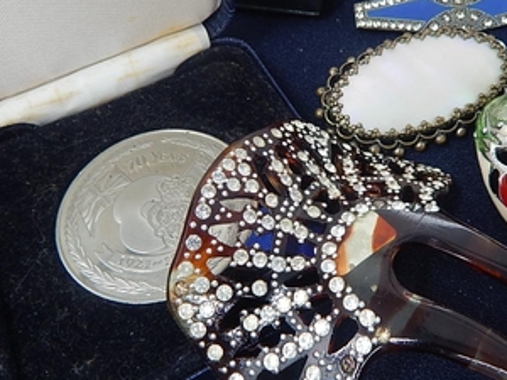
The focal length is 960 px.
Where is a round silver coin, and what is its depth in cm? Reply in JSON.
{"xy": [132, 213], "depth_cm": 22.0}
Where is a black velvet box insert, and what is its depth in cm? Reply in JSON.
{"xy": [31, 282], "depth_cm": 21.1}
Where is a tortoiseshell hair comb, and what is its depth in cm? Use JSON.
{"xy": [350, 303], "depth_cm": 18.8}
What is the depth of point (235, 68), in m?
0.241
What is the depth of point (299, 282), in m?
0.193
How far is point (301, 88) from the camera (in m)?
0.251
